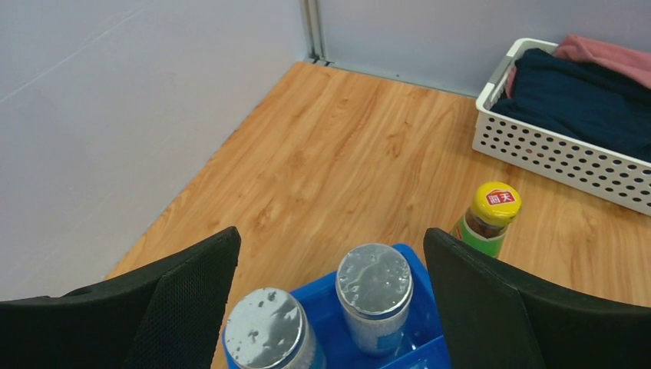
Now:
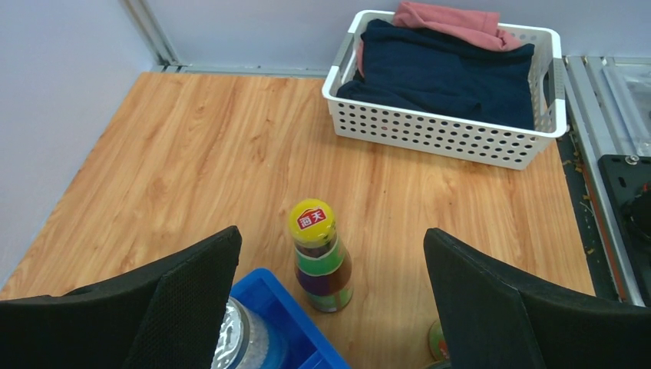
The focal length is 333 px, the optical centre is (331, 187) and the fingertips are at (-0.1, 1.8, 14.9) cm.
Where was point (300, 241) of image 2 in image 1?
[486, 215]
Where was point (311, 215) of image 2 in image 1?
[500, 195]
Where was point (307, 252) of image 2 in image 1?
[479, 230]
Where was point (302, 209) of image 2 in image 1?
[489, 188]
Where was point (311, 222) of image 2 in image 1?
[499, 201]
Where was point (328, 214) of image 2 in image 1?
[517, 198]
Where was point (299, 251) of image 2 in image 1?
[470, 228]
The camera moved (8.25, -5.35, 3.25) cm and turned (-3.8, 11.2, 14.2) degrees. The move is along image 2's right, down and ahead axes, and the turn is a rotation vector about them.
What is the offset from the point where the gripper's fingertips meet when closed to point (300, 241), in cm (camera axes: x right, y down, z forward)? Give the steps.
In image 1: (486, 215)
Lens distortion: small
Without the rotation = (486, 215) rotated by (3.8, -11.2, -14.2) degrees = (412, 163)
Shift in x = 412 - 300 = 112 px
Pixels from centre = 412 - 331 = 81 px
Depth = (focal length * move right - pixels from centre * move ahead) / shift = (333 * 8.25 - 81 * 3.25) / 112 = (2747.25 - 263.25) / 112 = 2484 / 112 = 22.2 cm
Right of the camera = (x - centre x) * depth / focal length = (300 - 331) * 22.2 / 333 = -2.1 cm
Down from the camera = (y - centre y) * depth / focal length = (241 - 187) * 22.2 / 333 = 3.6 cm
From the fingertips = (right, down, depth) - fingertips = (-2.1, 3.6, 22.2) - (-0.1, 1.8, 14.9) = (-2.0, 1.8, 7.3) cm
Would closing now pinch that exact spot? no
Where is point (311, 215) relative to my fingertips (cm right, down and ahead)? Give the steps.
In image 1: (500, 195)
Lens distortion: small
Without the rotation = (500, 195) rotated by (3.8, -11.2, -14.2) degrees = (420, 142)
Shift in x = 420 - 311 = 109 px
Pixels from centre = 420 - 331 = 89 px
Depth = (focal length * move right - pixels from centre * move ahead) / shift = (333 * 8.25 - 89 * 3.25) / 109 = (2747.25 - 289.25) / 109 = 2458 / 109 = 22.6 cm
Right of the camera = (x - centre x) * depth / focal length = (311 - 331) * 22.6 / 333 = -1.4 cm
Down from the camera = (y - centre y) * depth / focal length = (215 - 187) * 22.6 / 333 = 1.9 cm
From the fingertips = (right, down, depth) - fingertips = (-1.4, 1.9, 22.6) - (-0.1, 1.8, 14.9) = (-1.3, 0.1, 7.7) cm
Would closing now pinch that exact spot? no
